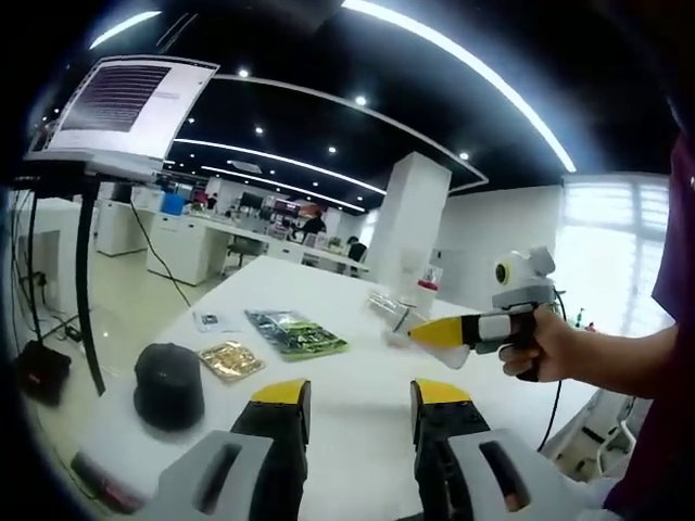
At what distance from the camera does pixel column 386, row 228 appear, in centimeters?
310 cm.
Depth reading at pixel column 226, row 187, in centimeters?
494 cm.
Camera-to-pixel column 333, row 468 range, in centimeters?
11 cm.
